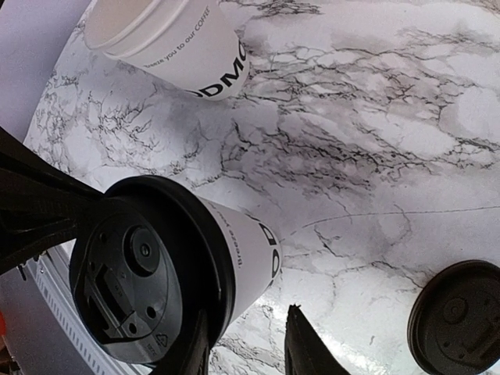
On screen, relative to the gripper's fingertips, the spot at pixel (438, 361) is lower.
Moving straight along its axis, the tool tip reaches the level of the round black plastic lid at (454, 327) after 5 mm.
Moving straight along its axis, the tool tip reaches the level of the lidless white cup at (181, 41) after 113 mm.
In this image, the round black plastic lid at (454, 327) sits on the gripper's right.
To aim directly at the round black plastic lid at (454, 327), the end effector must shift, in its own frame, down.
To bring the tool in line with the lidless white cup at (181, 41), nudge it left.
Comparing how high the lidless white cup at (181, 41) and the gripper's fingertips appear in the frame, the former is higher.
